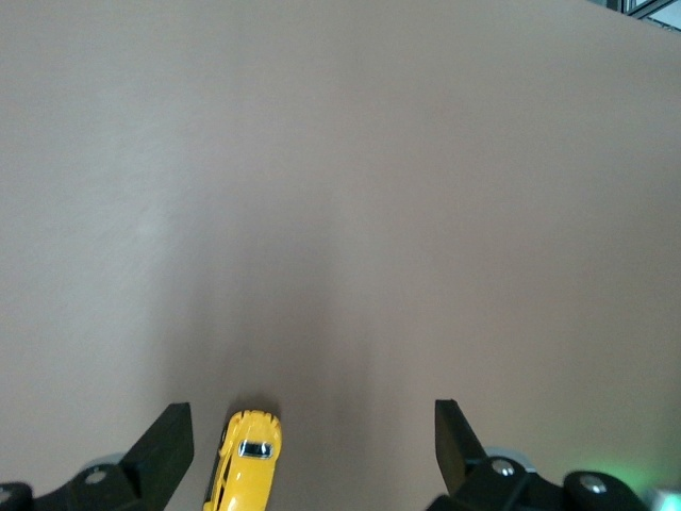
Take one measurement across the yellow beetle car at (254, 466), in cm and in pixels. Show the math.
Actual span ≈ 4.5 cm
Opposite edges: (218, 457), (274, 471)
Apparent span = √((274 − 218)² + (471 − 457)²) = 58 px
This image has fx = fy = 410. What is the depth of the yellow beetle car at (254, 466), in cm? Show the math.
Distance = focal length × actual span ÷ apparent span = 410 × 4.5 ÷ 58 = 31.8 cm
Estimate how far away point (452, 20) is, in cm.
42.1
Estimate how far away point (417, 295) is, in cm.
40.4
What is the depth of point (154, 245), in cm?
32.6
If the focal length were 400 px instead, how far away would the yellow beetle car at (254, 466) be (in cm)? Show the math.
Distance = focal length × actual span ÷ apparent span = 400 × 4.5 ÷ 58 = 31.0 cm
